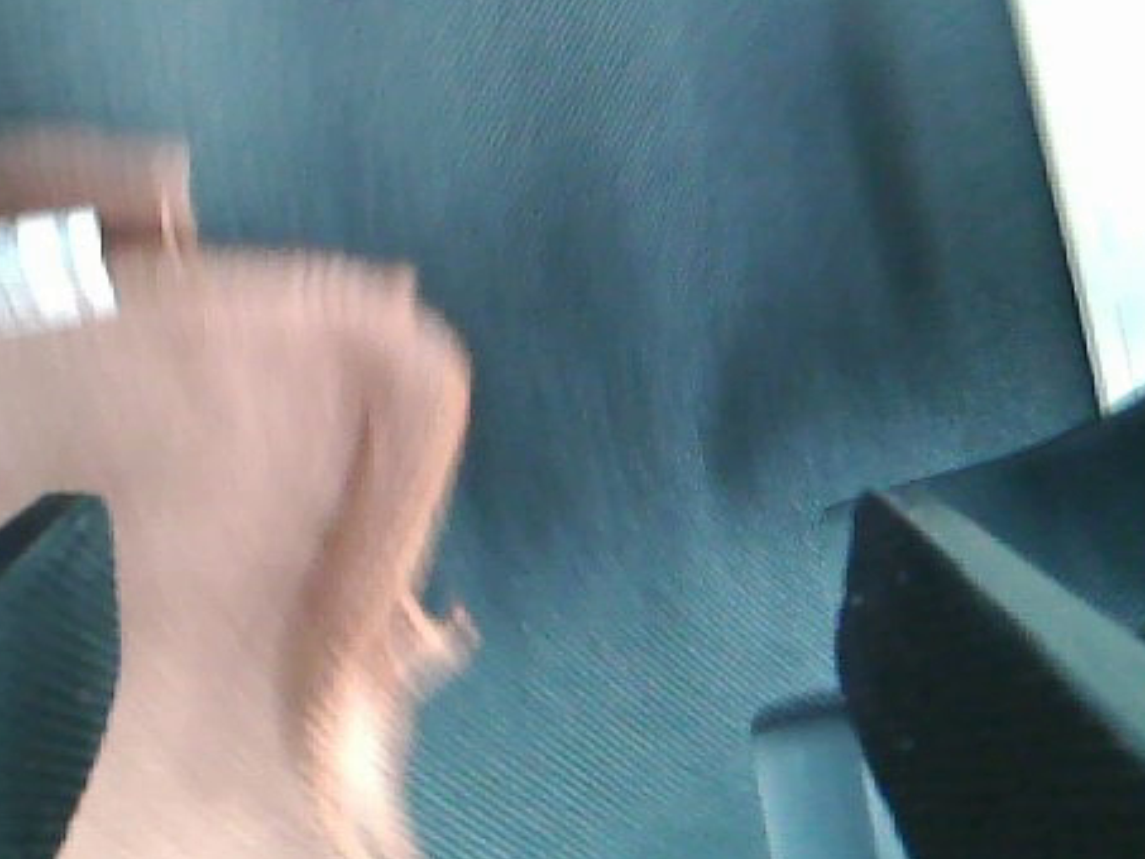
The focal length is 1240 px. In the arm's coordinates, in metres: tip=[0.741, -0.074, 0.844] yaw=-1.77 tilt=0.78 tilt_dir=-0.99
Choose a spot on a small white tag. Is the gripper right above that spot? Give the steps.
Small white tag: pixel (13, 271)
Going straight down, the gripper lands at: (86, 520)
Offset right in the picture ≈ -0.014 m
Offset up in the picture ≈ 0.041 m
Picture right, in the arm's axes = (cos(yaw), sin(yaw)) = (cos(-1.77), sin(-1.77)) = (-0.198, -0.980)
Picture up, in the arm's axes = (-sin(yaw), cos(yaw)) = (0.980, -0.198)
Move = offset right * picture right + offset up * picture up = -0.014 * (-0.198, -0.980) + 0.041 * (0.980, -0.198) = (0.043, 0.006) m
Goal = tip + move = (0.741, -0.074) + (0.043, 0.006) = (0.784, -0.068) m
Length of the move = sqrt(0.043^2 + 0.006^2) = 0.043 m
Lined up (within 0.02 m)? 0.043 >= 0.02, so no
